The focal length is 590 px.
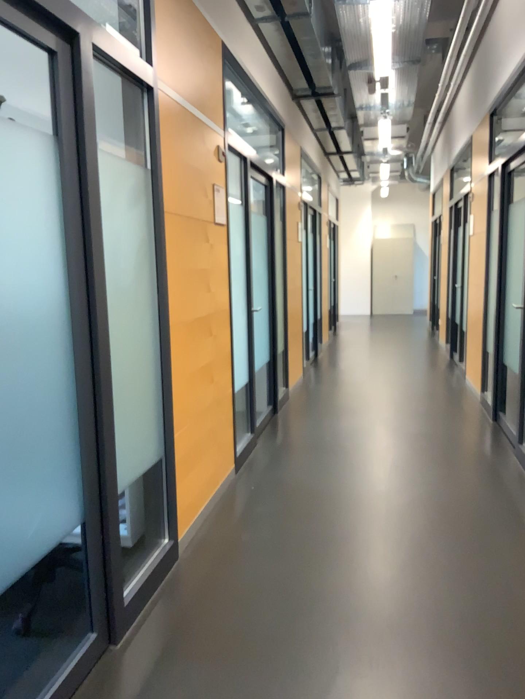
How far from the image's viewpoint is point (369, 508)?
3.21m

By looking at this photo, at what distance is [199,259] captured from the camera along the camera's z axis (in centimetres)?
303

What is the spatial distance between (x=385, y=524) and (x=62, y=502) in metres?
1.76

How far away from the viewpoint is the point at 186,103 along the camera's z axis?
9.24 ft

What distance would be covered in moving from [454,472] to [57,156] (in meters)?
2.98

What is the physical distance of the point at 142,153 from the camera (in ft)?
8.05

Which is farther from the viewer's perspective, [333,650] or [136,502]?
[136,502]

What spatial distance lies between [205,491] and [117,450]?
1.03 meters

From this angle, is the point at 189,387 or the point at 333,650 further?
the point at 189,387

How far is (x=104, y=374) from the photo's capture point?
1.99m

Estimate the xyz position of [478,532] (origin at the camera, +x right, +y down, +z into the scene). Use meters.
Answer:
(1.06, 0.91, 2.89)

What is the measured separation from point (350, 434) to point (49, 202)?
10.8 ft

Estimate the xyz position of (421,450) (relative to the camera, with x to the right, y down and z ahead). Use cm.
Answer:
(111, 73, 414)

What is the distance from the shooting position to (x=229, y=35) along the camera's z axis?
3504 mm

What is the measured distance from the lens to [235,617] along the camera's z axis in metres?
2.25

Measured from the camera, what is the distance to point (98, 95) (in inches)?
79.1

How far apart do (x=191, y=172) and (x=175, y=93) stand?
0.37 metres

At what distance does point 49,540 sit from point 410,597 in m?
1.43

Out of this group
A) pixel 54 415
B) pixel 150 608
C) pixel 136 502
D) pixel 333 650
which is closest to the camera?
pixel 54 415

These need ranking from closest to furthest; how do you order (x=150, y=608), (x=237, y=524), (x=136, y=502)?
(x=150, y=608) < (x=136, y=502) < (x=237, y=524)

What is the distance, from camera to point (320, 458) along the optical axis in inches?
159

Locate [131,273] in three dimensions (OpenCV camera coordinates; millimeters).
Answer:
(-543, -306, 2416)

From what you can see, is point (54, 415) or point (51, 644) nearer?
point (54, 415)
